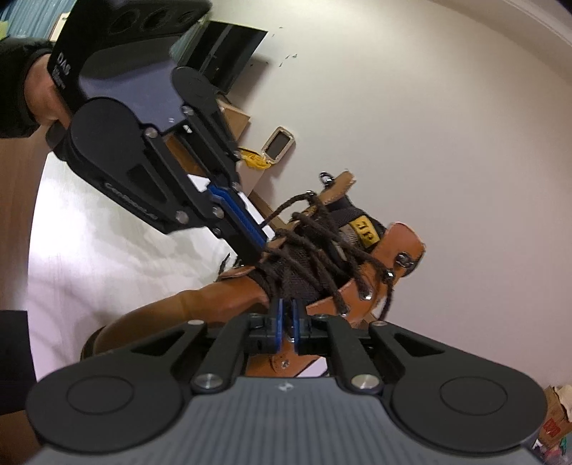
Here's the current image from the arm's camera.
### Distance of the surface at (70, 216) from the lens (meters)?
0.205 m

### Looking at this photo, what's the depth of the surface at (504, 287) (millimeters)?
1107 mm

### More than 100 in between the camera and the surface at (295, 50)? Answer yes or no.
No

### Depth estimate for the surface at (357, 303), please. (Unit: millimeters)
175 mm

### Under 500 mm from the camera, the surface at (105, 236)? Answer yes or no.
Yes

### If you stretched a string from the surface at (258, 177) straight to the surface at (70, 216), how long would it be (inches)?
72.5 in

